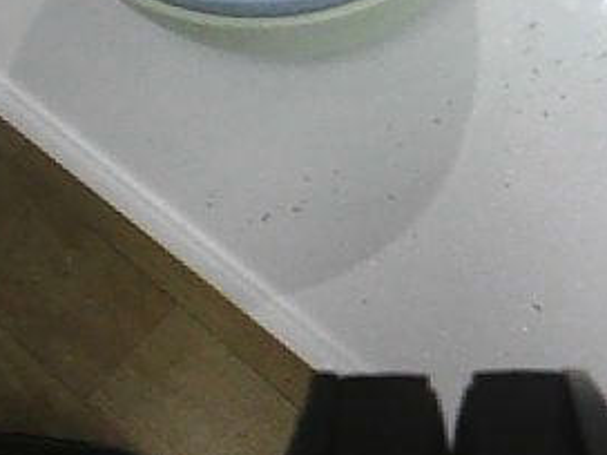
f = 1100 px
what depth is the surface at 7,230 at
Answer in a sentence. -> The range from the camera to the surface at 7,230 is 123cm.
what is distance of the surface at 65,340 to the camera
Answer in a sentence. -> Looking through the camera, the surface at 65,340 is about 119cm away.
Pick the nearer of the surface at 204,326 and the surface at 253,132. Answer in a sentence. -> Of the surface at 204,326 and the surface at 253,132, the camera is closer to the surface at 253,132.
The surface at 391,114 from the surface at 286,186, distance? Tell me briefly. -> The surface at 391,114 and the surface at 286,186 are 4cm apart.
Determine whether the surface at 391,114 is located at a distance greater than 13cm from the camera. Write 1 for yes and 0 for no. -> 1
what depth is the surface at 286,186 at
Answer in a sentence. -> From the viewpoint of this photo, the surface at 286,186 is 32cm away.
